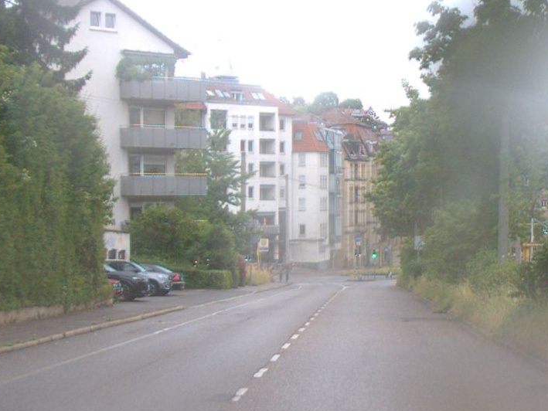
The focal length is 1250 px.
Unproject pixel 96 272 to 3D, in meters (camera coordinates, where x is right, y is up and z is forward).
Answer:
(-5.42, -1.97, 39.06)

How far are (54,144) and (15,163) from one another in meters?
3.02

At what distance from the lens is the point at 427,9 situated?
1925cm

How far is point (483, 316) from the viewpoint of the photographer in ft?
101

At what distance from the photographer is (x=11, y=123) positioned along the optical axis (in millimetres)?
29841

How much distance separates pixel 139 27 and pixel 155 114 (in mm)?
5224

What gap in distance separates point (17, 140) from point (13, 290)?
3501 millimetres

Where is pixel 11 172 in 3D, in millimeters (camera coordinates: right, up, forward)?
(-5962, 704, 29394)

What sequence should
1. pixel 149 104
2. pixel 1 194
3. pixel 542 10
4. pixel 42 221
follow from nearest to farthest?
pixel 542 10, pixel 1 194, pixel 42 221, pixel 149 104

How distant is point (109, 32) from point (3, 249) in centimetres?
4992

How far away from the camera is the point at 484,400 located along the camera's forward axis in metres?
14.1

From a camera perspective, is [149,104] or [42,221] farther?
[149,104]

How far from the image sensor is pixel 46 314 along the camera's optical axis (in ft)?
109

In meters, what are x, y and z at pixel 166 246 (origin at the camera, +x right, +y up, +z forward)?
(-6.37, -2.37, 75.78)

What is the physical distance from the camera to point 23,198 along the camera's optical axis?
102 ft

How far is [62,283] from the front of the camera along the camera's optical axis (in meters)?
34.6

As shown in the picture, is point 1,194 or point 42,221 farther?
point 42,221

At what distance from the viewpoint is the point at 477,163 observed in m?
39.4

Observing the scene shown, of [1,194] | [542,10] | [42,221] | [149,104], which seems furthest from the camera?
[149,104]

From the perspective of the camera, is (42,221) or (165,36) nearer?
(42,221)

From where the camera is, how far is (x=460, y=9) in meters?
19.4

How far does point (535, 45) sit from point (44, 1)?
3033 cm

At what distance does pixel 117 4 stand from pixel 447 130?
43506mm
